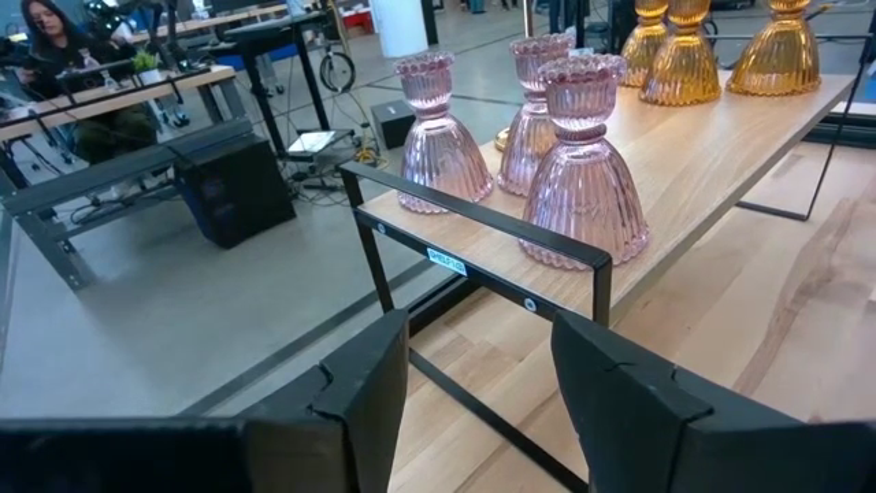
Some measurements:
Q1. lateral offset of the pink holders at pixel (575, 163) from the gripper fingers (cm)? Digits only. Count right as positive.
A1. 5.8

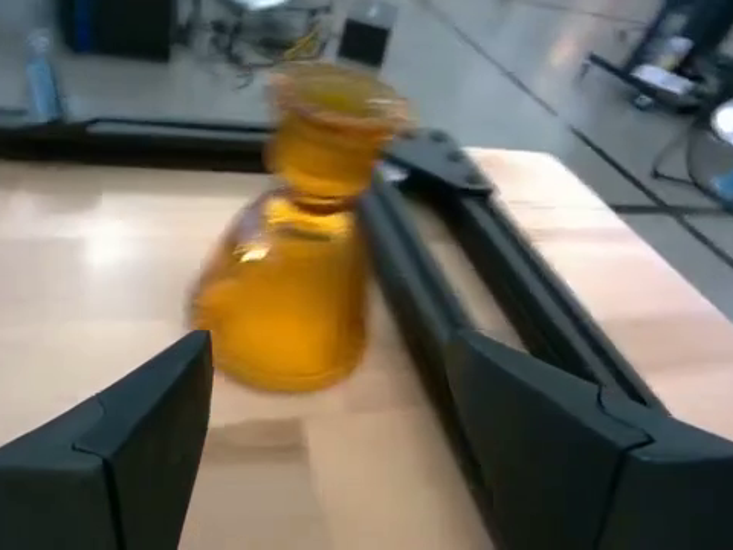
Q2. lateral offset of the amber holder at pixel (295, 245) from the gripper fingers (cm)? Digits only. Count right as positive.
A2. -1.1

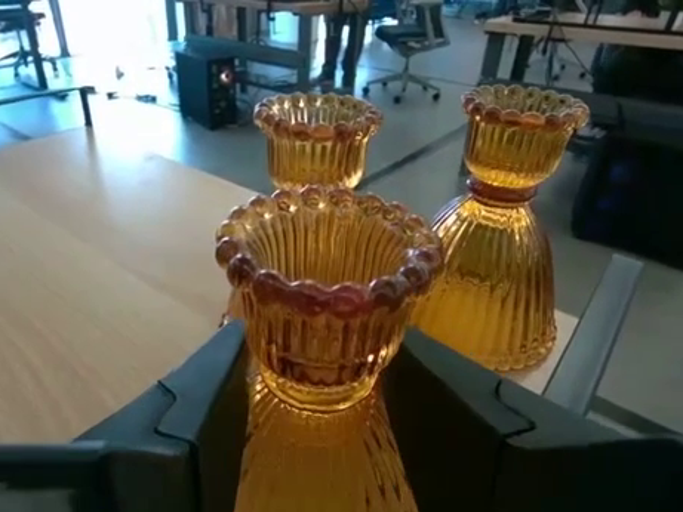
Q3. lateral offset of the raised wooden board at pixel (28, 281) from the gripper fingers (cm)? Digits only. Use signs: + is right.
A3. -12.7

